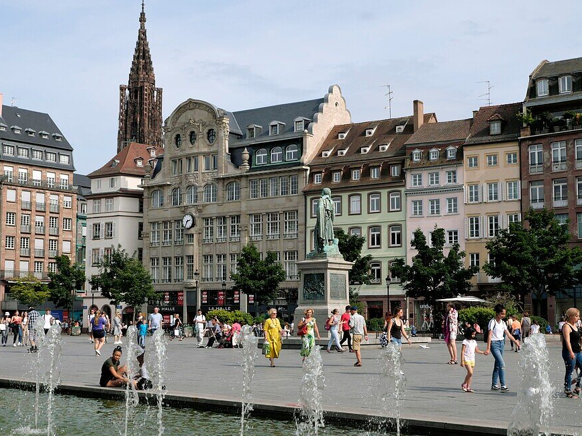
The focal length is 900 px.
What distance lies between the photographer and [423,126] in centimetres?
7044

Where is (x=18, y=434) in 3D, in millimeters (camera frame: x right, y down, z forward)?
(-3832, 3054, 12639)

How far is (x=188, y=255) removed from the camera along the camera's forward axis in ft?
258

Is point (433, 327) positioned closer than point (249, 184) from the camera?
Yes

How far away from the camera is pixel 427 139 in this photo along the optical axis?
68.0m

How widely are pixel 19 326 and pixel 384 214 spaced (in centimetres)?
3427

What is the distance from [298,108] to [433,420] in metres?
68.3

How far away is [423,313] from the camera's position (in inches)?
2619

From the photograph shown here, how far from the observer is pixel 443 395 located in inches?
639

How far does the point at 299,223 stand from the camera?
72871mm

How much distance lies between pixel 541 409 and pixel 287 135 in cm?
6640

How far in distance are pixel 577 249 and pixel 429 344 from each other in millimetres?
19150

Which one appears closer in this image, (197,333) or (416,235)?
(197,333)

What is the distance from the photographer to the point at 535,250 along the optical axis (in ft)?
180

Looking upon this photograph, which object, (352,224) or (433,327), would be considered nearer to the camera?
(433,327)

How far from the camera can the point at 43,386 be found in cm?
1775

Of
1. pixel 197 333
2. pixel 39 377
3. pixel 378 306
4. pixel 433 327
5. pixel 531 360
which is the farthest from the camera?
pixel 378 306

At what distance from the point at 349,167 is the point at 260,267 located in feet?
38.0

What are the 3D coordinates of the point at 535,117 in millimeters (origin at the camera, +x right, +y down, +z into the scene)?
(17345, -7172, 63549)

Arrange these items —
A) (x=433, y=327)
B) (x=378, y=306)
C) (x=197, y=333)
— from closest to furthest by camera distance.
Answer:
(x=197, y=333) → (x=433, y=327) → (x=378, y=306)

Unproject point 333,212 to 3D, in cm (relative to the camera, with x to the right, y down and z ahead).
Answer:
(166, -22, 3530)

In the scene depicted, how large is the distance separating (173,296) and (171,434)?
67125 mm

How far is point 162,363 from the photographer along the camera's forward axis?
53.5ft
